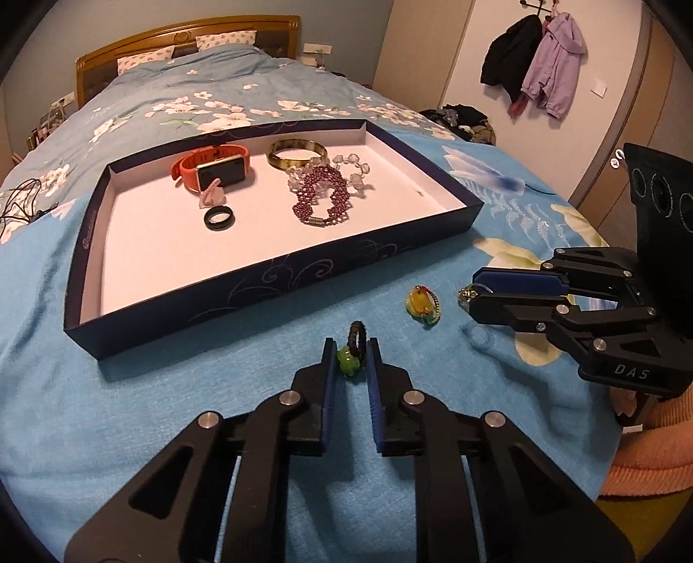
the dark blue tray at (277,271) or the yellow pendant at (421,303) nearer to camera
In the comparison between the dark blue tray at (277,271) and the yellow pendant at (421,303), the closer to the camera is the dark blue tray.
the surface at (276,123) or the green bead charm at (348,362) nearer to camera
In the comparison between the surface at (276,123) and the green bead charm at (348,362), the closer to the camera is the green bead charm at (348,362).
the orange watch at (212,170) or the surface at (394,153) nearer to camera
In the comparison between the orange watch at (212,170) and the surface at (394,153), the closer to the camera is the orange watch at (212,170).
the surface at (406,208) or the surface at (199,328) nearer to camera
In the comparison between the surface at (406,208) and the surface at (199,328), the closer to the camera is the surface at (199,328).
the surface at (143,335) or the surface at (498,169) nearer to camera
In the comparison between the surface at (143,335) and the surface at (498,169), the closer to the camera is the surface at (143,335).
